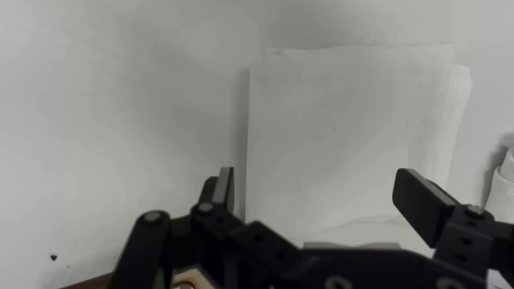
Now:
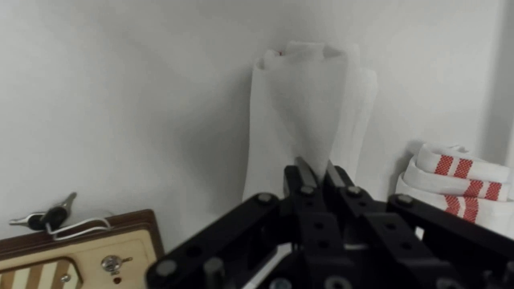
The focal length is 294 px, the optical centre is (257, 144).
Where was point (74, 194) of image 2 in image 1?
hidden
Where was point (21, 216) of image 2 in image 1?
hidden
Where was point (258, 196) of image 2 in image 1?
on the gripper
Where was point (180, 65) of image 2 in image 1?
[273, 89]
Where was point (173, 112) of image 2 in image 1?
[268, 135]
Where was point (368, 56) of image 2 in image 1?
[455, 53]
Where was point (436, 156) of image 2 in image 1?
out of view
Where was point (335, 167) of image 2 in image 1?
on the gripper
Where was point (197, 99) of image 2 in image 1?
[289, 119]
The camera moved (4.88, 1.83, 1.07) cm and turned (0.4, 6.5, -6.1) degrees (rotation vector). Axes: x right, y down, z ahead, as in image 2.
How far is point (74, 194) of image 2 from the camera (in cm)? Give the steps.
Same point in image 1: hidden, so can't triangulate
Depth ≈ 24.0 cm
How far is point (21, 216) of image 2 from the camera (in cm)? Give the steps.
Same point in image 1: hidden, so can't triangulate
Depth ≈ 23.7 cm
